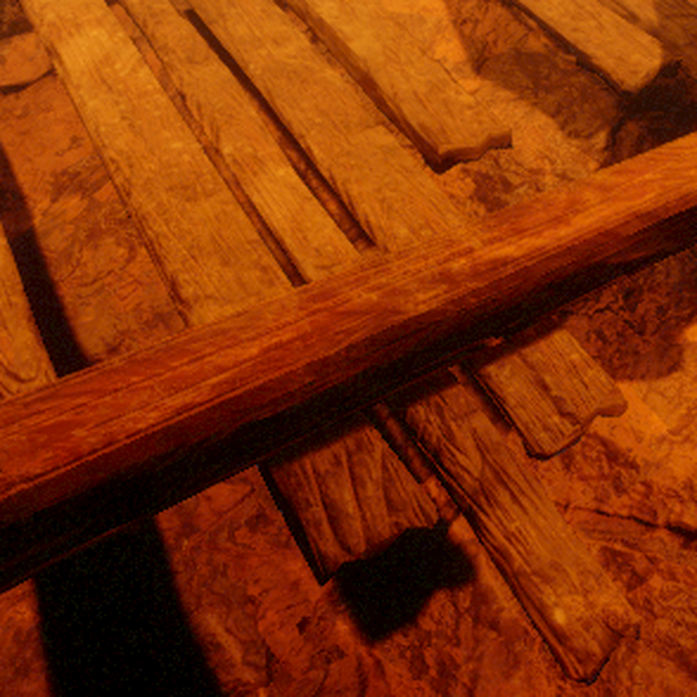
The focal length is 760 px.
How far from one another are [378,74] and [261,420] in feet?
4.32

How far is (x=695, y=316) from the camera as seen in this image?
2266mm

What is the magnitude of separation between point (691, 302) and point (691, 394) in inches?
13.3

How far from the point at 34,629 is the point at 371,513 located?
1.09 m

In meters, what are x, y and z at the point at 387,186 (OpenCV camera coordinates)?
(0.11, -0.44, 1.98)

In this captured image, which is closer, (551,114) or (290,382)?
(290,382)

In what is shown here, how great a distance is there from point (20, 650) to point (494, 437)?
4.31 feet

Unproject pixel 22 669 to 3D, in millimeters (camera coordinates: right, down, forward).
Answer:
(-771, 759, 1961)

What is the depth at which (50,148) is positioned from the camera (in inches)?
123

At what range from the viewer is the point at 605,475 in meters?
2.03

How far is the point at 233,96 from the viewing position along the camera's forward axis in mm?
2210

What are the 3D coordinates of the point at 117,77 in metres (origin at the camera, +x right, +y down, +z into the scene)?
(-0.68, -0.82, 2.25)

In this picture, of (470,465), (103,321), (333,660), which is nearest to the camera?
(470,465)

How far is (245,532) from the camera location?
216 cm

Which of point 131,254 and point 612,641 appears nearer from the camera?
point 612,641

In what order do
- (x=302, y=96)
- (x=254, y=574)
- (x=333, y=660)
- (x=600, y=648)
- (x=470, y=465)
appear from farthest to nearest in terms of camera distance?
(x=302, y=96)
(x=254, y=574)
(x=333, y=660)
(x=470, y=465)
(x=600, y=648)

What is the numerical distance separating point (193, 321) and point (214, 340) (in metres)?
0.41

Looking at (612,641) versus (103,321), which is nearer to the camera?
(612,641)

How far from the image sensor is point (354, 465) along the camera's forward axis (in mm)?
1520

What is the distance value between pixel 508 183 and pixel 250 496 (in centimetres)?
128

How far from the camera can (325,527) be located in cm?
145

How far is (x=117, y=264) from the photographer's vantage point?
2.58 metres

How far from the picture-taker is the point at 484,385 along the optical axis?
1.63 m
